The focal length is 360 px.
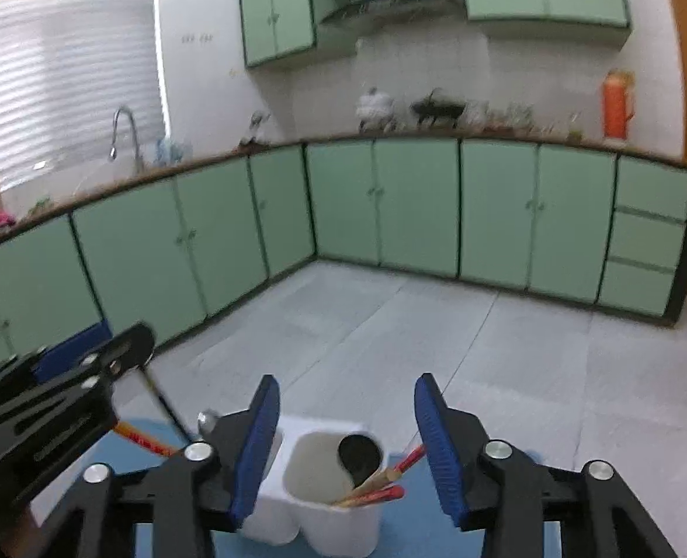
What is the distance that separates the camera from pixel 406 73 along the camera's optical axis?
2021 millimetres

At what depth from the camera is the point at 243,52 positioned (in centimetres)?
210.8

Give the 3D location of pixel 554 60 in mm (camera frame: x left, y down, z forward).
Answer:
(-1171, -1235, 1477)

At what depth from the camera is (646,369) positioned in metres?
1.020

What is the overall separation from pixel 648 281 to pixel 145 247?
7.322 feet

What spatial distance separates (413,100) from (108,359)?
2.336 metres

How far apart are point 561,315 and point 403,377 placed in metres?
0.853

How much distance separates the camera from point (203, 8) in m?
1.739

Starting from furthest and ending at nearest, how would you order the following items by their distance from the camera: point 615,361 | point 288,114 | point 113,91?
point 288,114, point 113,91, point 615,361

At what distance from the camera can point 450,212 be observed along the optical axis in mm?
1699

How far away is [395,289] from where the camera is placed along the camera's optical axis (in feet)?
6.156

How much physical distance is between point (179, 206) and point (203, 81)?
3.573 feet

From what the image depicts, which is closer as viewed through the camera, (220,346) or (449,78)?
(220,346)

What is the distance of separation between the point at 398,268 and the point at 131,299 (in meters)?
1.404

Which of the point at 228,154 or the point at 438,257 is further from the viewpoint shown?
the point at 438,257

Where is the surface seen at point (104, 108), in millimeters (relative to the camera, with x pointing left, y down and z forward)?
(1293, -933, 1462)

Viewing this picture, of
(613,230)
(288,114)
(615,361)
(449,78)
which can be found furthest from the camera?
(288,114)

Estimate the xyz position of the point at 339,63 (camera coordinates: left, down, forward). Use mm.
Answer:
(34, -1554, 2256)

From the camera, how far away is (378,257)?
2079mm

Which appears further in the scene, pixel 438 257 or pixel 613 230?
pixel 438 257

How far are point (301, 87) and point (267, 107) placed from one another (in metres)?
0.339

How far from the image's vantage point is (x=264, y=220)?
190.7cm

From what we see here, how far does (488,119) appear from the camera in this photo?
1.523m
